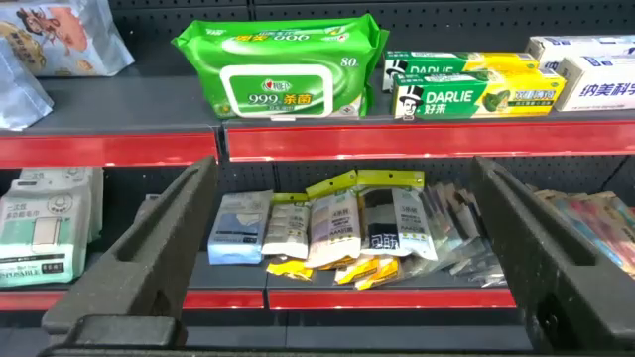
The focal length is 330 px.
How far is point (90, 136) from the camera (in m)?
0.395
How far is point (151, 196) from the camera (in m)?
0.862
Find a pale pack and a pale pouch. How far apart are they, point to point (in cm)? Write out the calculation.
Pale pack: pixel (598, 75), depth ≈ 37.4 cm
Pale pouch: pixel (25, 103), depth ≈ 40.0 cm
Offset across the image ≈ 68.4 cm
Depth offset = 40.0 - 37.4 = 2.6 cm
Distance = √(offset across the image² + depth offset²) = √(68.4² + 2.6²) = 68.4 cm
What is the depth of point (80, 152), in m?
0.402
